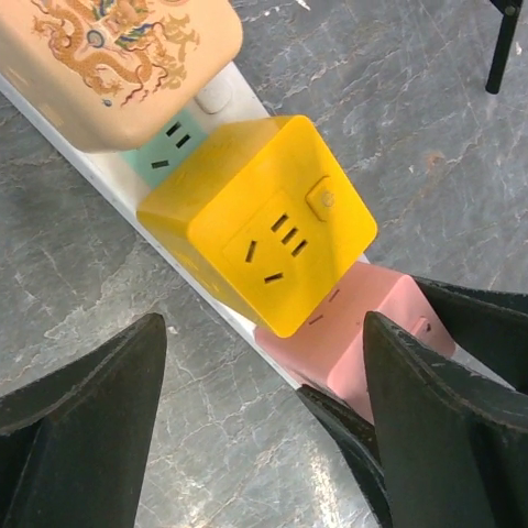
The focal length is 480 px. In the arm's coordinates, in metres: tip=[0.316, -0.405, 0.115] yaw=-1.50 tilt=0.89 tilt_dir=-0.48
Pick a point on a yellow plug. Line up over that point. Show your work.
Yellow plug: pixel (255, 213)
Where the gripper would land: (220, 306)
Gap right in the image ≈ 0.005 m
Gap up in the image ≈ 0.034 m
Image right, in the arm's axes = (cos(yaw), sin(yaw)) = (cos(-1.50), sin(-1.50)) = (0.071, -0.997)
Image up, in the arm's axes = (-sin(yaw), cos(yaw)) = (0.997, 0.071)
Move = gap right × image right + gap up × image up = 0.005 × (0.071, -0.997) + 0.034 × (0.997, 0.071) = (0.034, -0.003) m
Goal = tip + move = (0.316, -0.405) + (0.034, -0.003) = (0.350, -0.408) m
Length of the move = √(0.034² + (-0.003)²) = 0.034 m
Lined up already (within 0.02 m)? 0.034 ≥ 0.02, so no
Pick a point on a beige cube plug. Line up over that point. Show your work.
Beige cube plug: pixel (107, 61)
Where the gripper would land: (220, 306)
Gap right in the image ≈ -0.041 m
Gap up in the image ≈ 0.075 m
Image right, in the arm's axes = (cos(yaw), sin(yaw)) = (cos(-1.50), sin(-1.50)) = (0.071, -0.997)
Image up, in the arm's axes = (-sin(yaw), cos(yaw)) = (0.997, 0.071)
Move = gap right × image right + gap up × image up = -0.041 × (0.071, -0.997) + 0.075 × (0.997, 0.071) = (0.072, 0.046) m
Goal = tip + move = (0.316, -0.405) + (0.072, 0.046) = (0.388, -0.359) m
Length of the move = √(0.072² + 0.046²) = 0.085 m
Lined up already (within 0.02 m)? 0.085 ≥ 0.02, so no
